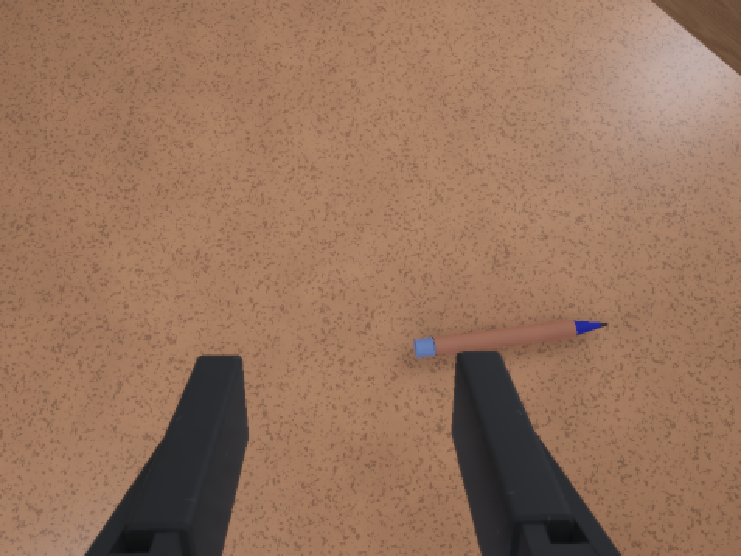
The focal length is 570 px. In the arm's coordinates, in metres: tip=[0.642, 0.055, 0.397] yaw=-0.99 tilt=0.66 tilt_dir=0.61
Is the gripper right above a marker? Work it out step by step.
Marker: pixel (502, 337)
Where the gripper would land if lowered straight down: (362, 400)
Error right in the image ≈ 0.098 m
Error up in the image ≈ 0.040 m
Image right, in the arm's axes = (cos(yaw), sin(yaw)) = (cos(-0.99), sin(-0.99)) = (0.549, -0.836)
Image up, in the arm's axes = (-sin(yaw), cos(yaw)) = (0.836, 0.549)
Move = error right * image right + error up * image up = 0.098 * (0.549, -0.836) + 0.040 * (0.836, 0.549) = (0.087, -0.060) m
New position = tip + move = (0.642, 0.055) + (0.087, -0.060) = (0.729, -0.005) m
Distance to move = sqrt(0.087^2 + (-0.060)^2) = 0.106 m
Lined up (within 0.02 m)? 0.106 >= 0.02, so no
